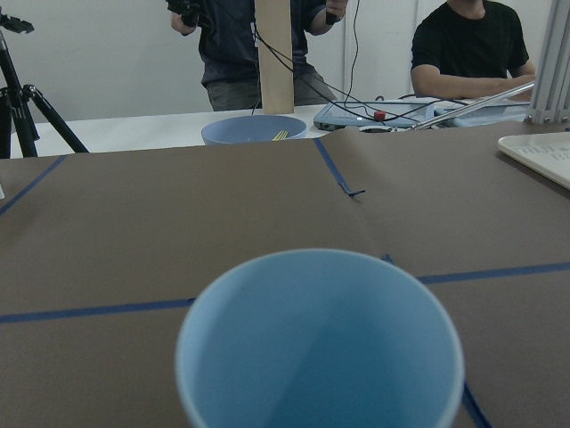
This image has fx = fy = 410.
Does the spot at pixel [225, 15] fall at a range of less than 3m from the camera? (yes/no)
yes
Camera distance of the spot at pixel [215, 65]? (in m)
1.563m
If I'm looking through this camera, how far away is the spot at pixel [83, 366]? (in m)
0.267m
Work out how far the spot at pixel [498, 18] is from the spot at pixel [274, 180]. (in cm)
149.2cm
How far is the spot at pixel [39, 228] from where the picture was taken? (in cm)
43.5cm
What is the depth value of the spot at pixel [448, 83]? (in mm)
1351mm
